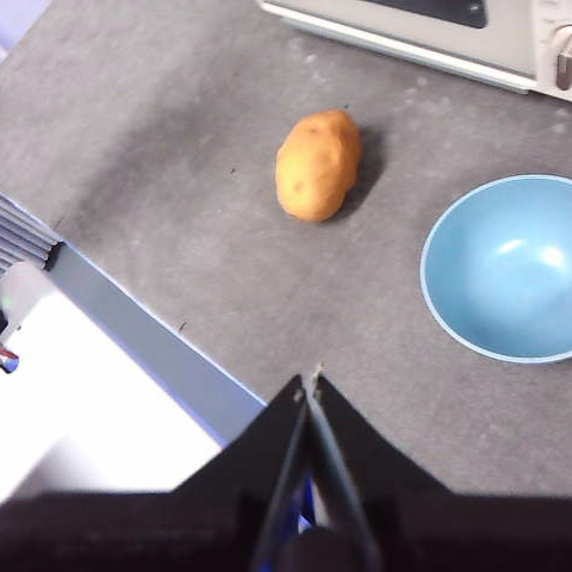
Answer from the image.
A grasp on the tan-orange potato requires a jaw opening of about 68 millimeters.
The estimated depth of the blue bowl from the camera is 371 millimeters.
